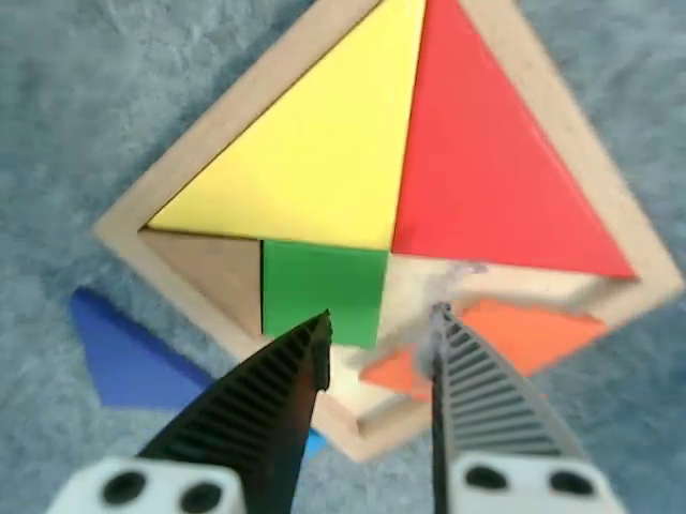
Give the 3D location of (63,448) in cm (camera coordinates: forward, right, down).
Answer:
(19.4, -11.2, 7.6)

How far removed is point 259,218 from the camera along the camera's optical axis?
13.4 cm

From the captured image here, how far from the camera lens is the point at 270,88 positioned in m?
0.119

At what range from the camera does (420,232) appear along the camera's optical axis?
133mm

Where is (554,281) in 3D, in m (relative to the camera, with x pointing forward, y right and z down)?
(0.144, 0.063, 0.007)

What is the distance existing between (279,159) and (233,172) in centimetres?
1.3

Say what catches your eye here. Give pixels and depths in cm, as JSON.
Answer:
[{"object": "green square", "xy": [323, 290], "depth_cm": 14.3}, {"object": "red triangle", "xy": [482, 172], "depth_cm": 12.4}, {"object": "wood-coloured triangle", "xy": [215, 273], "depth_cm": 14.4}, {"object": "yellow triangle", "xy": [312, 161], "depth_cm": 12.6}]

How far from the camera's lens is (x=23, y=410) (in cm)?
18.6

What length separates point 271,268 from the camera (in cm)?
14.0

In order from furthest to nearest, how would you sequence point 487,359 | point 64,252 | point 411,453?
point 411,453
point 64,252
point 487,359

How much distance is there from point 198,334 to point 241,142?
0.073 m

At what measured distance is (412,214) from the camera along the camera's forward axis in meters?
0.131

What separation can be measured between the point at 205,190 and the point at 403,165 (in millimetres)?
54

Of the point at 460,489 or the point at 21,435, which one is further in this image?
the point at 21,435

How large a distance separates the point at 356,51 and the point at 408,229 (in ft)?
0.154

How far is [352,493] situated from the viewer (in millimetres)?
197

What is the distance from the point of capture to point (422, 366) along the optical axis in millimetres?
112

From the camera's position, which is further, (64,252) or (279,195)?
(64,252)
